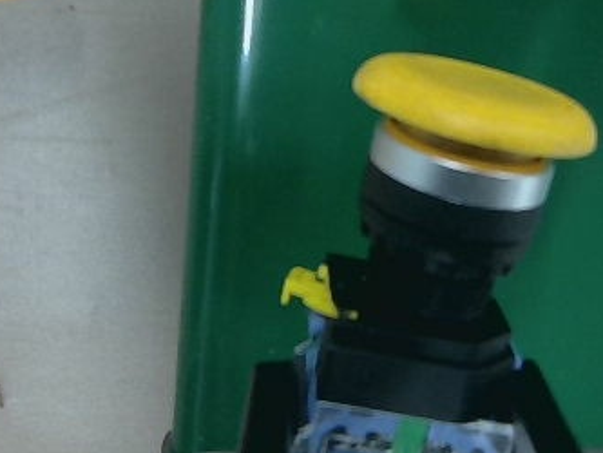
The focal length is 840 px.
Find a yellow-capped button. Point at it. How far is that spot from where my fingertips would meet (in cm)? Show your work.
Where the fingertips would meet: pixel (392, 411), depth ≈ 16.0 cm
Yellow-capped button: pixel (457, 102), depth ≈ 12.9 cm
Ahead = object depth − fingertip depth = 12.9 − 16.0 = -3.1 cm
Right of the fingertips ≈ 0.8 cm
Down from the fingertips ≈ -5.9 cm
Total distance = √(ahead² + right² + down²) = √((-3.1)² + 0.8² + (-5.9)²) = 6.7 cm
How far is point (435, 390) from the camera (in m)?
0.130
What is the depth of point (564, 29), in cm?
18.1
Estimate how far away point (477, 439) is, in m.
0.134
